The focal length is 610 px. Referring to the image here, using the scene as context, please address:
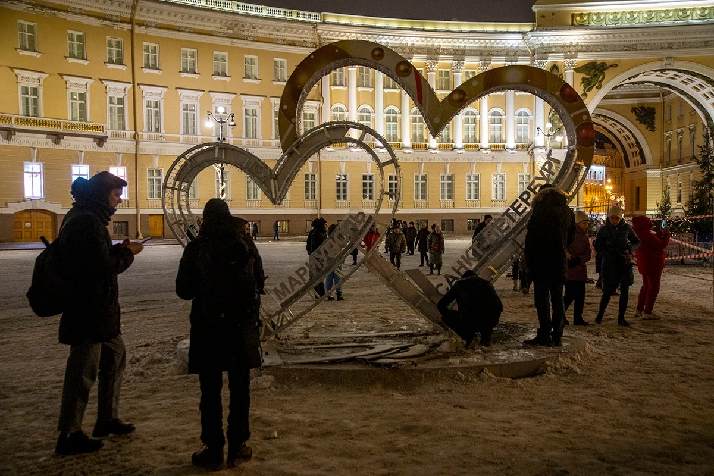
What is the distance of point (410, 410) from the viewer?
17.9 feet

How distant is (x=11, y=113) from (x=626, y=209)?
5597cm

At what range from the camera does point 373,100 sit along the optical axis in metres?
45.2

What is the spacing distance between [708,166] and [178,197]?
34048mm

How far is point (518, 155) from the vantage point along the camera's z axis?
45969mm

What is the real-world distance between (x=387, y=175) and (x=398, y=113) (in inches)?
316

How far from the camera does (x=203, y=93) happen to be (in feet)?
133

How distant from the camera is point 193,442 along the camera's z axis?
187 inches

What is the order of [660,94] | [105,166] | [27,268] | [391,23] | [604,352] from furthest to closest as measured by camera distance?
[660,94], [391,23], [105,166], [27,268], [604,352]

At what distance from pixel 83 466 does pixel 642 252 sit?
28.9 ft

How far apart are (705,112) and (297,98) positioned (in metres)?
47.2

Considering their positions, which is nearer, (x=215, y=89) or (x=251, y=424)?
(x=251, y=424)

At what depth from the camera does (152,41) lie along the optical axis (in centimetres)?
3853

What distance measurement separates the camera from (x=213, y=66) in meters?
40.8

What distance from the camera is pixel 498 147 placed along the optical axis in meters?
46.0

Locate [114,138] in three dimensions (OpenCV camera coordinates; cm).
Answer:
(-1488, -608, 3753)

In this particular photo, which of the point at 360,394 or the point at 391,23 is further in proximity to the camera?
the point at 391,23

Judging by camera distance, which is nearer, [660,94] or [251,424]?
[251,424]

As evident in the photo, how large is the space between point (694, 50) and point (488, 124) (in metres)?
14.3

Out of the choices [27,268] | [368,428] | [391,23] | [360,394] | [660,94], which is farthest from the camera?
[660,94]

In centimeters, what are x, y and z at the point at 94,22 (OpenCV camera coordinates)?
(-1558, -1278, 3634)

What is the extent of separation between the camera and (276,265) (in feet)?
68.5

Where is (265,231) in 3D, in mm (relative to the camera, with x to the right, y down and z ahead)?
(-6315, -432, 42281)
